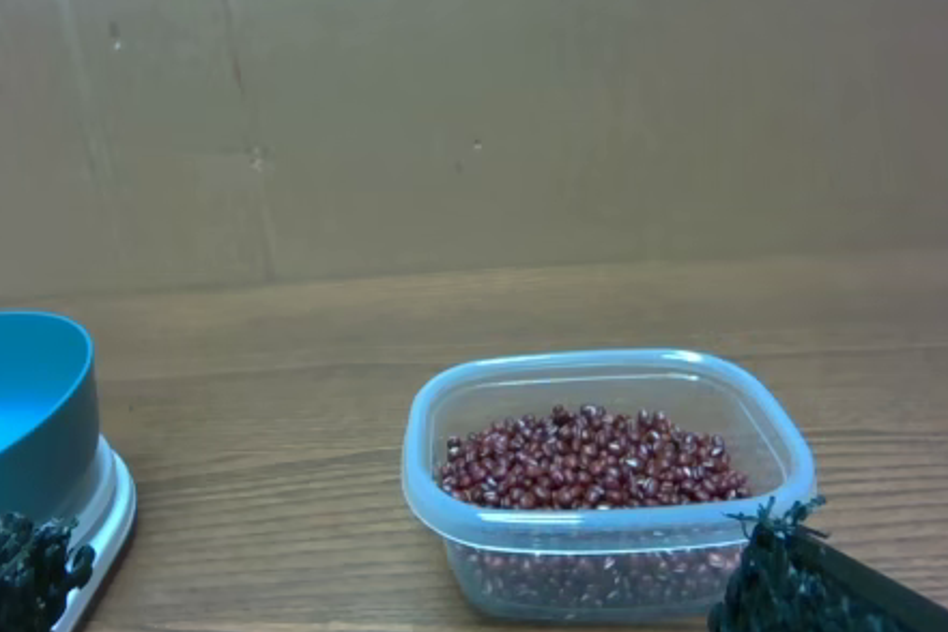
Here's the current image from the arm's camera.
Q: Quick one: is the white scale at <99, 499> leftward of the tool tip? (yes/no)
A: Yes.
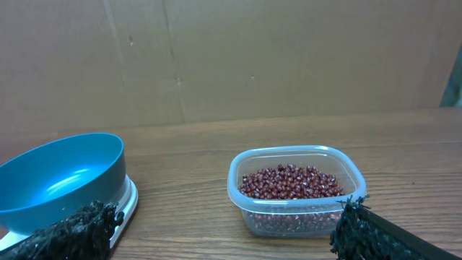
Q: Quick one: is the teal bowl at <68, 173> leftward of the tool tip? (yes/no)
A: Yes.
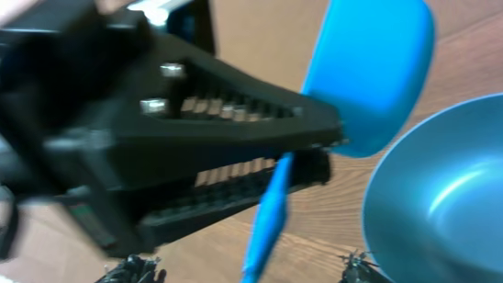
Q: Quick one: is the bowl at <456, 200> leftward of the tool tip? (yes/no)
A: No.
